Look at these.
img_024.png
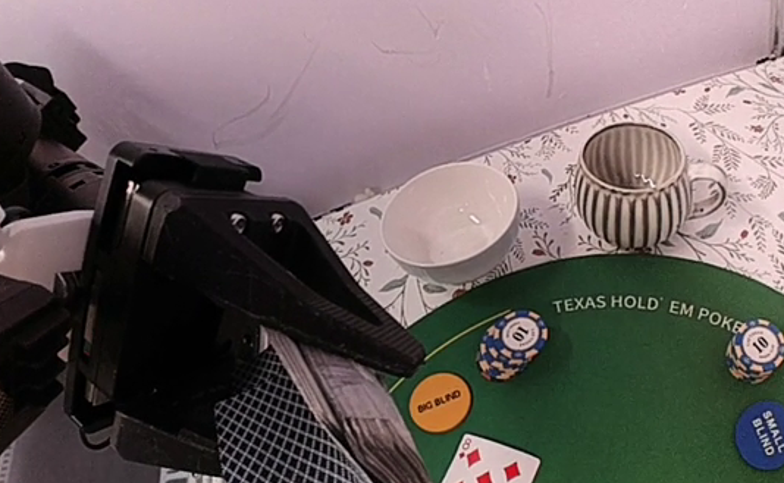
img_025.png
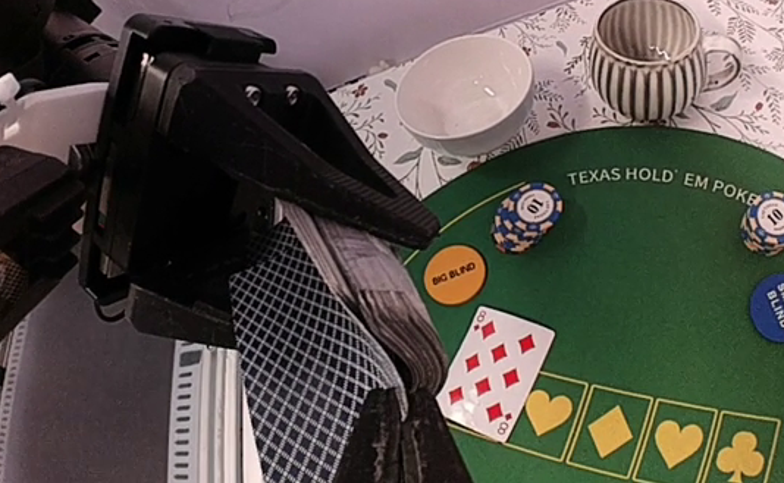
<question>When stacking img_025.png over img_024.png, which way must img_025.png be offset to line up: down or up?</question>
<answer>down</answer>
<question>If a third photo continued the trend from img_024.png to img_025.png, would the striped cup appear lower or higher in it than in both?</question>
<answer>higher</answer>
